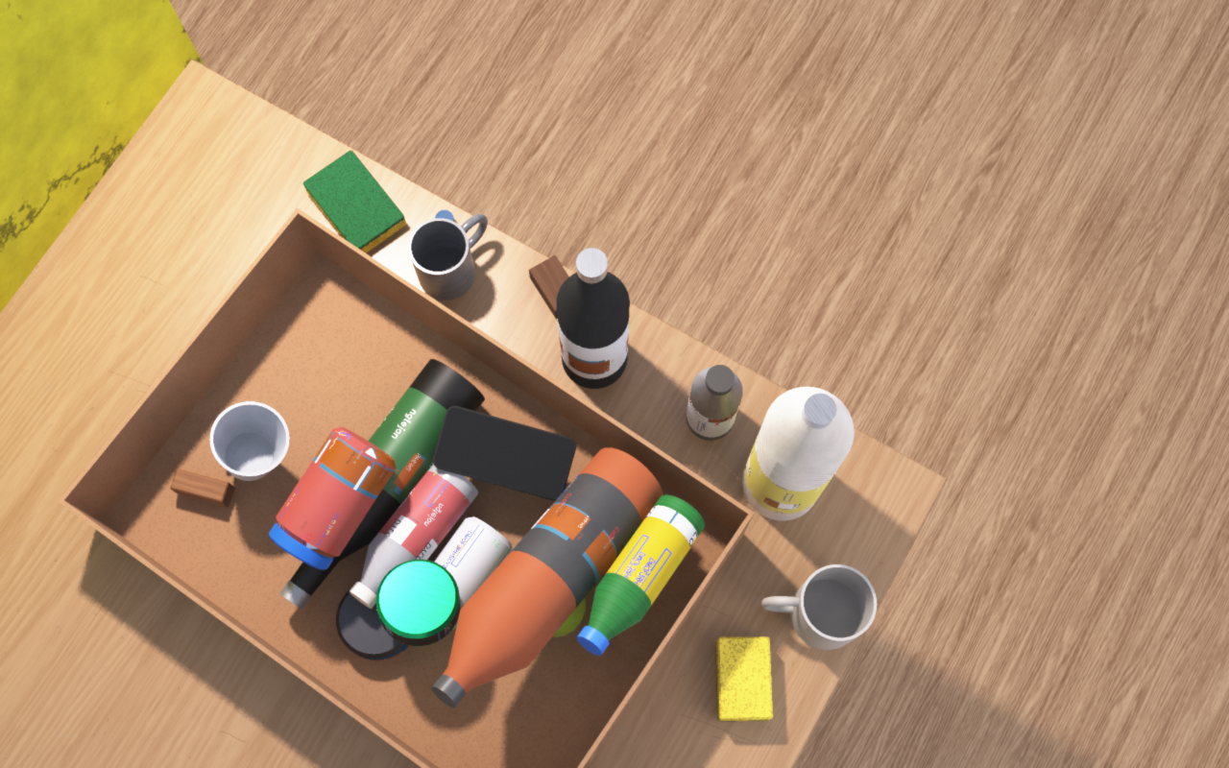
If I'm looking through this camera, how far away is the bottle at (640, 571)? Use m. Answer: 1.45 m
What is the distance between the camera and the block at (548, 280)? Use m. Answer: 1.66 m
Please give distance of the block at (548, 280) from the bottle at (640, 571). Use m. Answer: 0.39 m
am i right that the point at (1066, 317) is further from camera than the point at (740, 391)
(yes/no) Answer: yes
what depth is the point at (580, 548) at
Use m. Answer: 1.45 m
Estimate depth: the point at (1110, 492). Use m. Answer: 2.44 m
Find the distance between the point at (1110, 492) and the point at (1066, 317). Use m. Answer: 0.32 m
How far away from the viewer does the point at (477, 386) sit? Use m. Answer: 1.65 m
